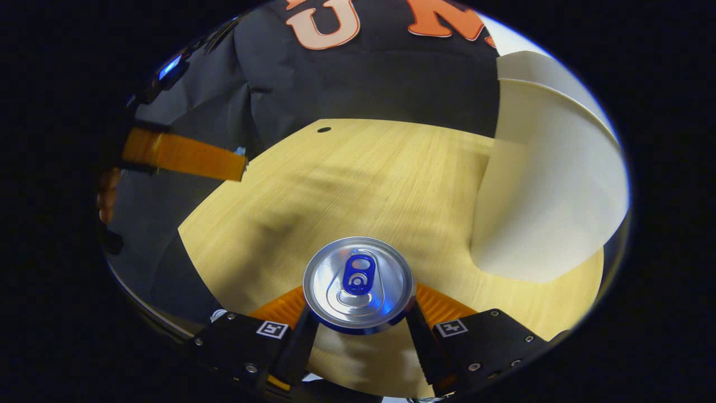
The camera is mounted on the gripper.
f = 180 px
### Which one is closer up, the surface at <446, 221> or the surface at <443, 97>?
surface at <446, 221>

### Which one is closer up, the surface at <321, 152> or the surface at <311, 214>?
surface at <311, 214>

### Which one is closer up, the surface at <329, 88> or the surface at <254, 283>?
surface at <254, 283>

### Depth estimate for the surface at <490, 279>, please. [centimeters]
19.3

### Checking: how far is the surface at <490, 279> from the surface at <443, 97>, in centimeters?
56.5

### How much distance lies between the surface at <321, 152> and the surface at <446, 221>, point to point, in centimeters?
38.6

